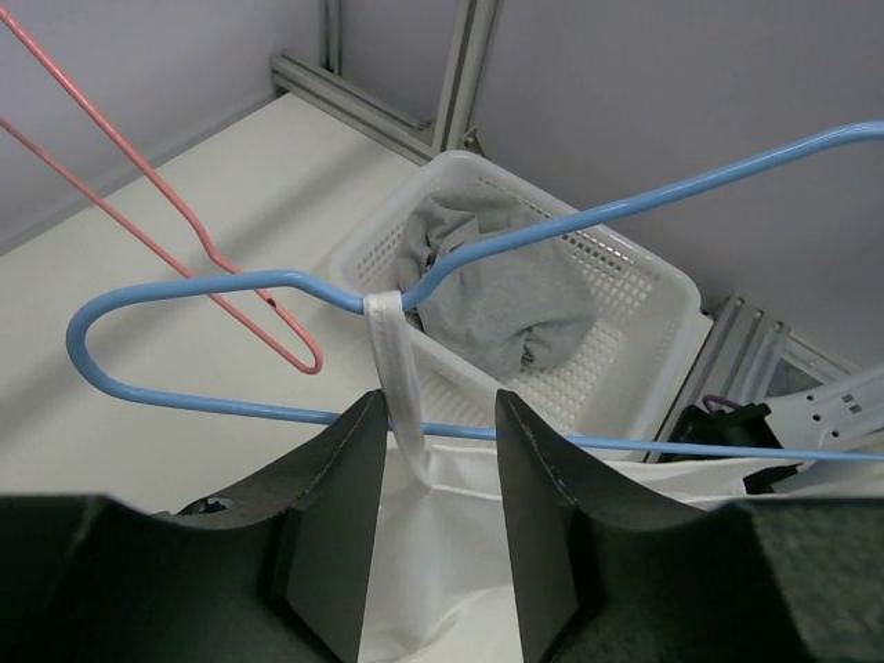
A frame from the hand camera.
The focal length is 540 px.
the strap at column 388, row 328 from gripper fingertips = 1 in.
